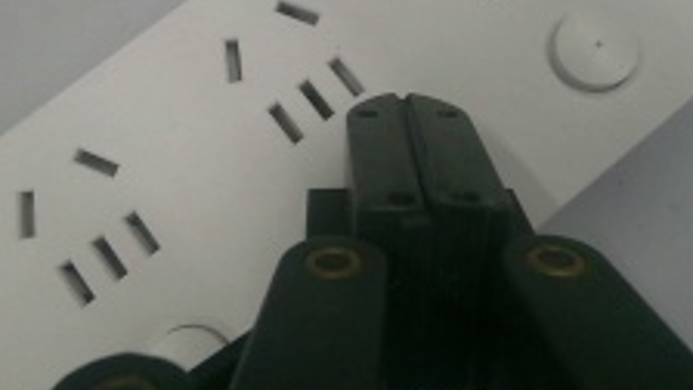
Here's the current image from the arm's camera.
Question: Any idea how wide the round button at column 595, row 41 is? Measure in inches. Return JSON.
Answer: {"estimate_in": 0.6}

